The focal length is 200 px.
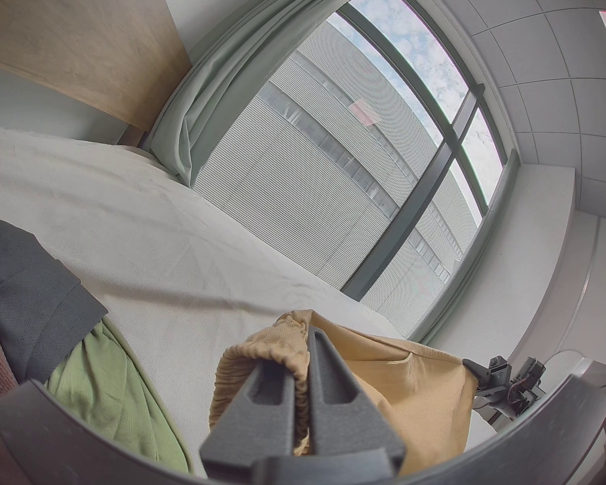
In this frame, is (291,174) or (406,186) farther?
(406,186)

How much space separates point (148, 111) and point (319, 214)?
104.3cm

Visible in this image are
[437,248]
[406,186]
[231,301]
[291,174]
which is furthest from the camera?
[437,248]

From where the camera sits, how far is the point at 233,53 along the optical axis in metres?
0.619

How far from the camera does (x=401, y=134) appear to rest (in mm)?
1240

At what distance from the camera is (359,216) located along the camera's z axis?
4.276ft

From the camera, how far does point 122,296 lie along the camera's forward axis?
16.9 centimetres

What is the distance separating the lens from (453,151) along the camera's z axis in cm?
129.0

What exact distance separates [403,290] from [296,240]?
3.416 ft

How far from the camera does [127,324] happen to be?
0.151 metres

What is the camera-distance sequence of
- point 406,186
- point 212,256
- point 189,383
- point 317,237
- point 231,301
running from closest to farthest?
point 189,383 → point 231,301 → point 212,256 → point 317,237 → point 406,186

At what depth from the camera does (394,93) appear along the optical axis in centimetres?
112.6

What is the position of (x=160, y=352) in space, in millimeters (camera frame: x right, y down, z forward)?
(-147, 118, 161)

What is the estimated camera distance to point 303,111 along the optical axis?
38.38 inches

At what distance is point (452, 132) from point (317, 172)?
1.412 meters

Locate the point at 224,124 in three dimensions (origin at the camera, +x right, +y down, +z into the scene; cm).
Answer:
(-36.5, -54.6, 77.2)

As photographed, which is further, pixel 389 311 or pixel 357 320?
pixel 389 311

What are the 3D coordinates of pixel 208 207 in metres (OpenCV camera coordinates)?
(-0.411, -0.146, 0.785)

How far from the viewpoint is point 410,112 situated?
3.984 feet

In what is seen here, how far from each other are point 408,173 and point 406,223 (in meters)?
0.403

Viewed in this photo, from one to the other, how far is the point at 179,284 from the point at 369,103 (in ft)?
4.728

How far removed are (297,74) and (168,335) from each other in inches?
50.78

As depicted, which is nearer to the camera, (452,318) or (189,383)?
(189,383)
